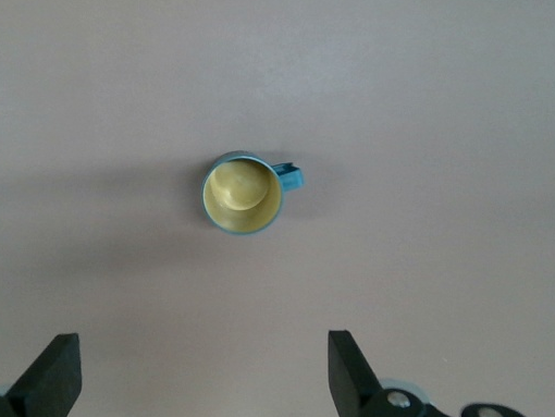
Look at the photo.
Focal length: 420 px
tip-to-cup offset ... right: 1 inch, up: 1 inch, forward: 14 inches
